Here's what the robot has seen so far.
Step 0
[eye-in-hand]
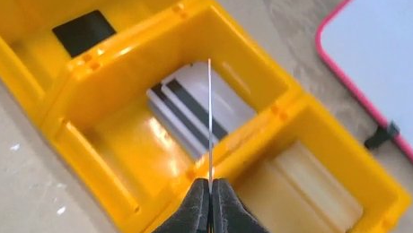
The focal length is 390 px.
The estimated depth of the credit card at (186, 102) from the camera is 36.6 cm.
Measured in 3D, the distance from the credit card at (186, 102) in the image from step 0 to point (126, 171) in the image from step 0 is 8.4 cm.
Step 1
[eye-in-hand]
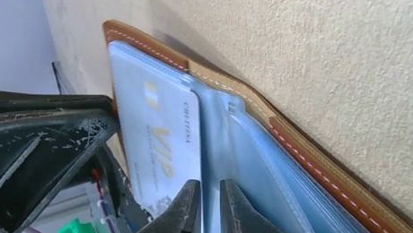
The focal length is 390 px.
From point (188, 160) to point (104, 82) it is 21.1 cm.
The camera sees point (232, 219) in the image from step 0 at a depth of 9.7 cm.
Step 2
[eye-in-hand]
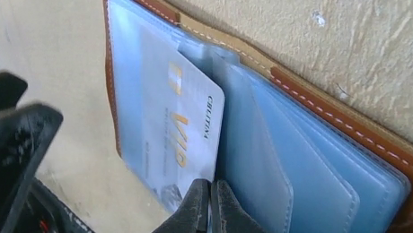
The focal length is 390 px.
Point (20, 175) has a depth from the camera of 15.3 cm.
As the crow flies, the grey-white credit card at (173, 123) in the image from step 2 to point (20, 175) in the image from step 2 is 6.3 cm.
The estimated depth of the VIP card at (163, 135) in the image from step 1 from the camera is 16.1 cm.
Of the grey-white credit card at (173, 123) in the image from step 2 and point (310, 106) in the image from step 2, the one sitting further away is the grey-white credit card at (173, 123) in the image from step 2.
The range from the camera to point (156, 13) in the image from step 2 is 15.0 cm.
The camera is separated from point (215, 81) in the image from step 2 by 13.3 cm.
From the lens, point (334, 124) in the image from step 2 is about 9.9 cm away.
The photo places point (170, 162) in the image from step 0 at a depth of 35.4 cm.
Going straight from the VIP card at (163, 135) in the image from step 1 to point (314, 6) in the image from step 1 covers 9.0 cm.
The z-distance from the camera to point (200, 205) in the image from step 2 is 10.9 cm.
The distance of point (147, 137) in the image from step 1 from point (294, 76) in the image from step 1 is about 8.9 cm.
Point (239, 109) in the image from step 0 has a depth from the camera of 37.1 cm.
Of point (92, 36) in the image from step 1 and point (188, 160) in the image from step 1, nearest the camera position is point (188, 160) in the image from step 1.
